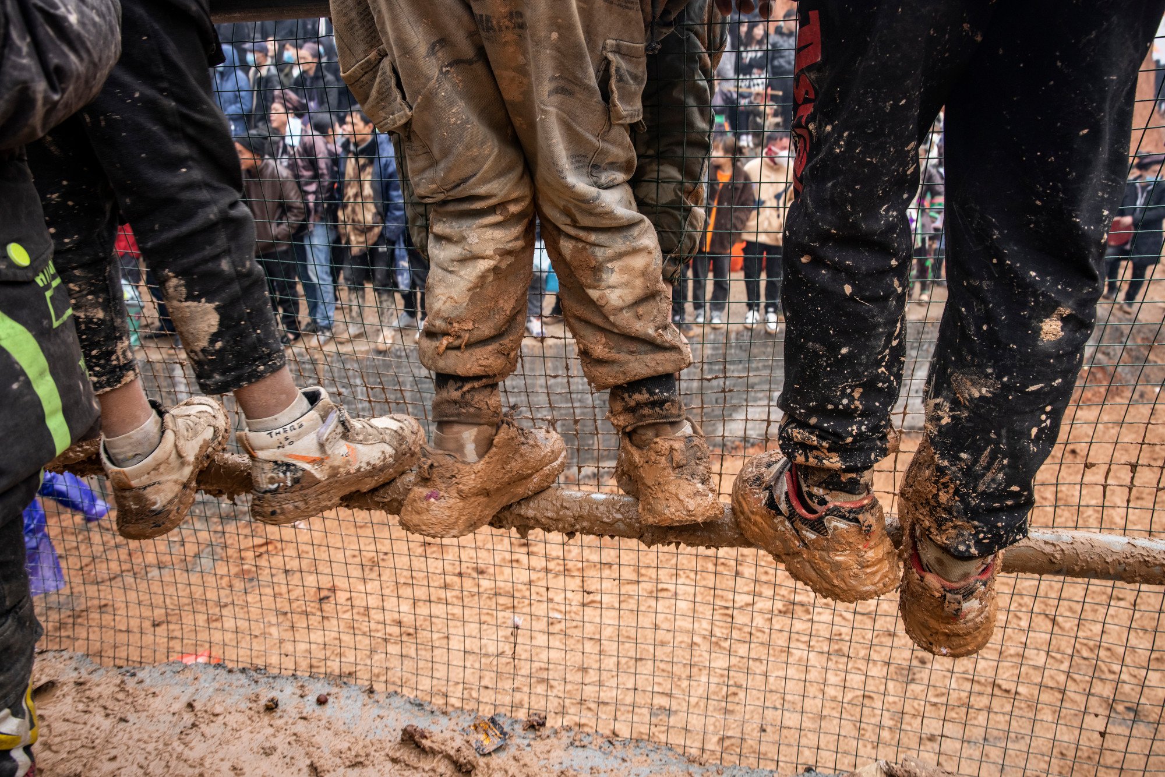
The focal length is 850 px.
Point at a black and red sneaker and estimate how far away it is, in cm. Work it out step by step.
Pixel: (815, 531)
Opposite edges: (736, 477), (896, 586)
Apparent size = sqrt((896 - 736)**2 + (586 - 477)**2) = 194 px
Physical size ~ 25.9 cm
Depth = focal length * physical size / apparent size = 850 * 25.9 / 194 = 113.5 cm
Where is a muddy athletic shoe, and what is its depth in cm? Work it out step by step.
Pixel: (326, 458)
Opposite edges: (251, 481), (422, 430)
Apparent size = sqrt((422 - 251)**2 + (481 - 430)**2) = 178 px
Physical size ~ 26.1 cm
Depth = focal length * physical size / apparent size = 850 * 26.1 / 178 = 124.6 cm
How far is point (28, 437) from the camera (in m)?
0.896
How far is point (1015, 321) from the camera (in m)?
1.001
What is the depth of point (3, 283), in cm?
89.0
